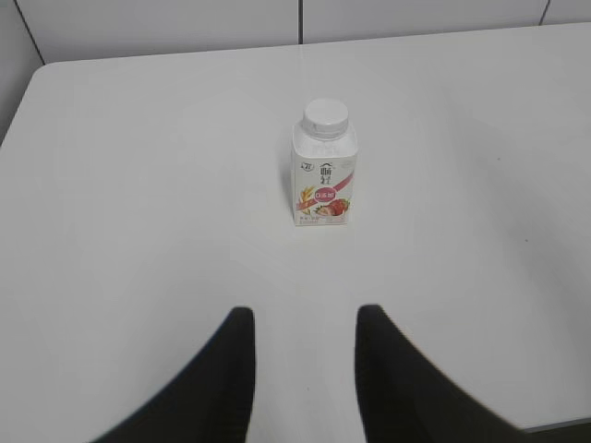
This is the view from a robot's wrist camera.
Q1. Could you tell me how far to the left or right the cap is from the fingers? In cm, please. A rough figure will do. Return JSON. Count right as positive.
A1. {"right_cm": 2}

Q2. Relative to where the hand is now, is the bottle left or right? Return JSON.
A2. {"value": "right"}

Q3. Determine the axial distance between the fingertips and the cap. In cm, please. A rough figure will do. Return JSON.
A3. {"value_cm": 27}

